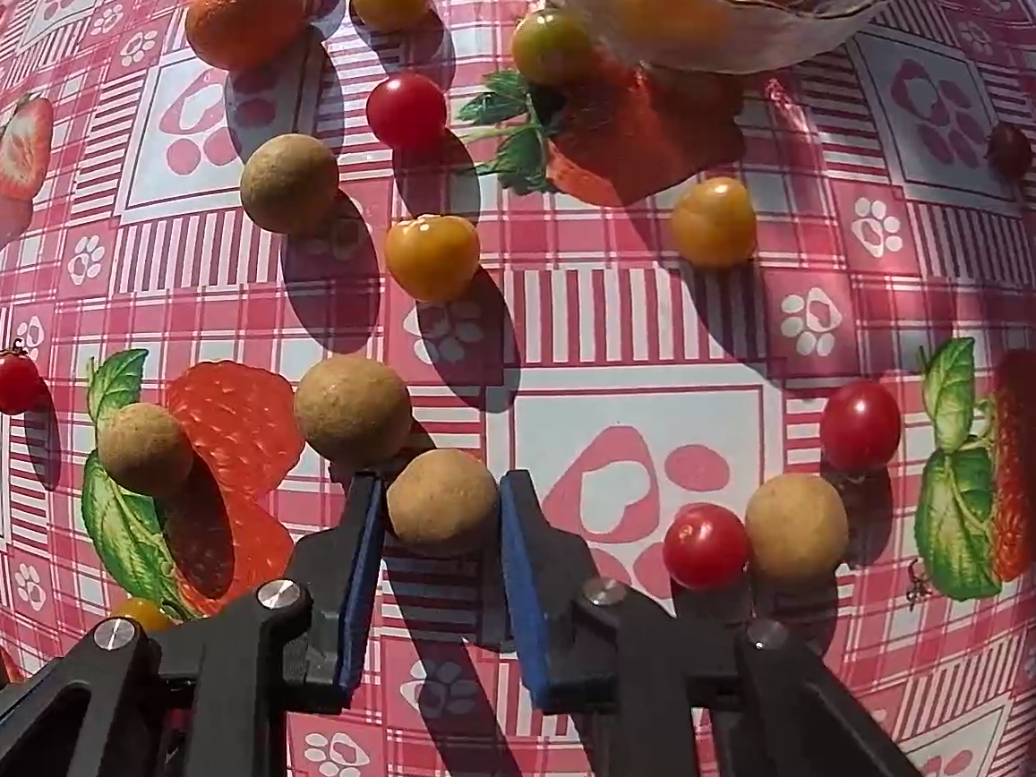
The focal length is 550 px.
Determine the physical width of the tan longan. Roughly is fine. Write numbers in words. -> Two centimetres
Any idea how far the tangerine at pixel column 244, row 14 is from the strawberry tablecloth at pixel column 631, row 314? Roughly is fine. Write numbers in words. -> Fourteen centimetres
